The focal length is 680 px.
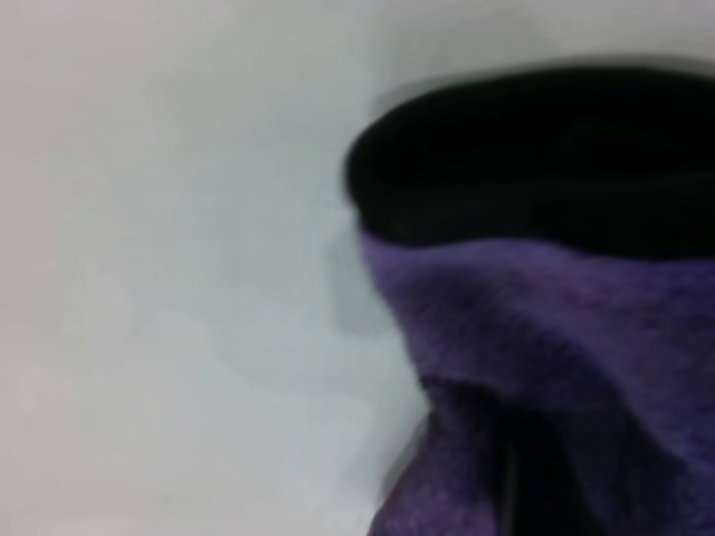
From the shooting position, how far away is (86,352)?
0.521 ft

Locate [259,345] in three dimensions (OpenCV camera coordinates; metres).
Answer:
(-0.020, 0.016, 0.147)

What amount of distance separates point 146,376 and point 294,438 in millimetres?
37

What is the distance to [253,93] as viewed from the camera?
11.3cm

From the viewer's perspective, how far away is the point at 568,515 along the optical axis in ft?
0.300

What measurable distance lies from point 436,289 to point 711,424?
45mm

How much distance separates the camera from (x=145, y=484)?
0.184m

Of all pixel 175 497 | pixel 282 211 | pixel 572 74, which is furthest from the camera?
pixel 175 497

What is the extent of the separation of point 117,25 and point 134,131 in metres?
0.019

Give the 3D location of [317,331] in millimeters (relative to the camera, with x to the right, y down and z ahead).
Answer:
(-7, 12, 140)

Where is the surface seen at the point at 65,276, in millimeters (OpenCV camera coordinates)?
(-61, 1, 146)

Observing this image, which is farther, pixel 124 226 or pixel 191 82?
pixel 124 226

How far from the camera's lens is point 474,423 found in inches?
4.73

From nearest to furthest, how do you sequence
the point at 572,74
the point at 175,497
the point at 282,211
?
the point at 572,74, the point at 282,211, the point at 175,497

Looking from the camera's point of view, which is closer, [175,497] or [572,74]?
[572,74]

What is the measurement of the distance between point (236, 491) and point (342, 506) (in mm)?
28

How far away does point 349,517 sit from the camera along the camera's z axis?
0.174 metres

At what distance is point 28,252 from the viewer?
145 millimetres

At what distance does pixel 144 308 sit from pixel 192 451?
45 millimetres

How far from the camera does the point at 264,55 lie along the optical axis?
11.0 centimetres

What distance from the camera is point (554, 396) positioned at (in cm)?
11.5

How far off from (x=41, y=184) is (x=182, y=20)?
0.156 ft

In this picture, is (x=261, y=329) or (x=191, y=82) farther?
(x=261, y=329)
